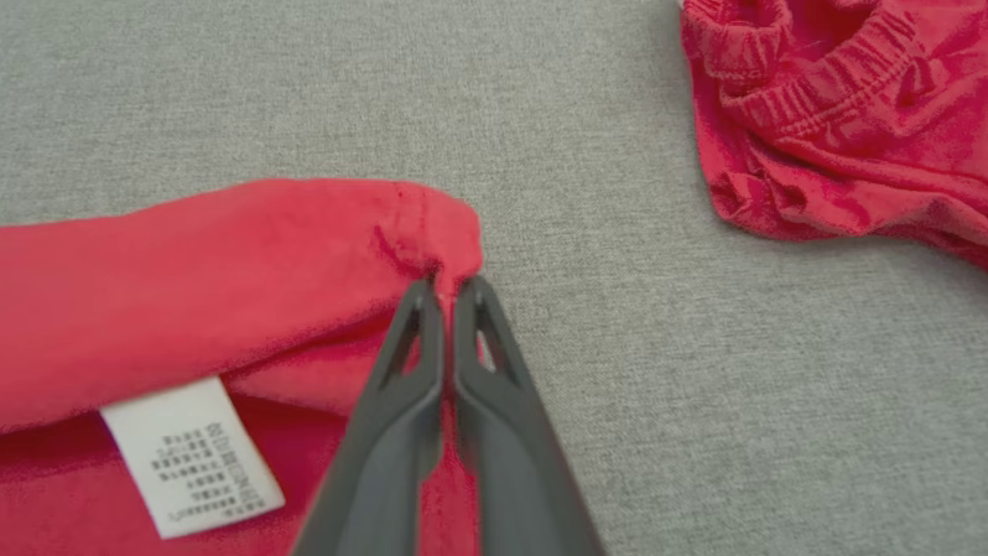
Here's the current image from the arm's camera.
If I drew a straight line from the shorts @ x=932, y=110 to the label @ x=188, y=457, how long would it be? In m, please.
0.217
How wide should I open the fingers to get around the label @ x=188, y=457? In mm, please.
23
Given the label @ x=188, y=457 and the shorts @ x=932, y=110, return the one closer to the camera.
label
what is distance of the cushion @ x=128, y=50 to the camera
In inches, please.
9.7
